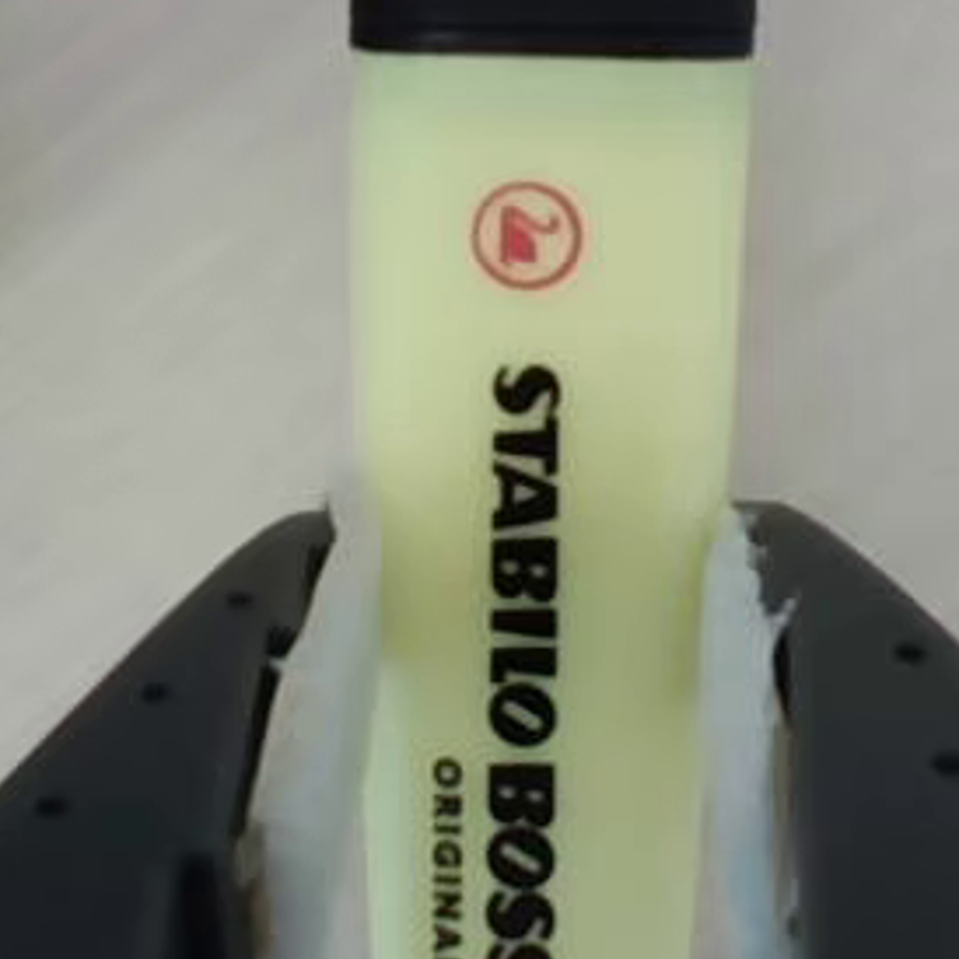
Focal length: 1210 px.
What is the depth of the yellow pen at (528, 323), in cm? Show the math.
Actual span ≈ 3.6 cm
Endpoints: (358, 323), (736, 323)
Span in the image = 736 − 358 = 378 px
Depth = focal length × actual span ÷ span in the image = 1210 × 3.6 ÷ 378 = 11.5 cm
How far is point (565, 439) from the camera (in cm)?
11.6
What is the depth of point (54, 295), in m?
0.161
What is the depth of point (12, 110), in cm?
15.5
